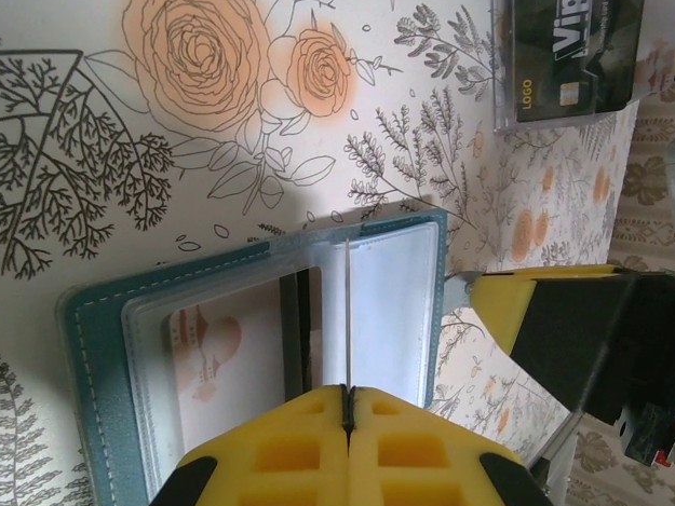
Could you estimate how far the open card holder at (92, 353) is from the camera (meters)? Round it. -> 0.09 m
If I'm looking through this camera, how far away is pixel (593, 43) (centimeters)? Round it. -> 21 cm
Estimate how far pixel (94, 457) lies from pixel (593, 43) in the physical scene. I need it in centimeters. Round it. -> 26 cm
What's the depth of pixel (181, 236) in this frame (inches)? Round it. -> 4 in
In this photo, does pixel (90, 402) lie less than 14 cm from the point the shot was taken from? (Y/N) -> Y
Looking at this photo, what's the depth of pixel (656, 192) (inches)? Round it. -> 23 in
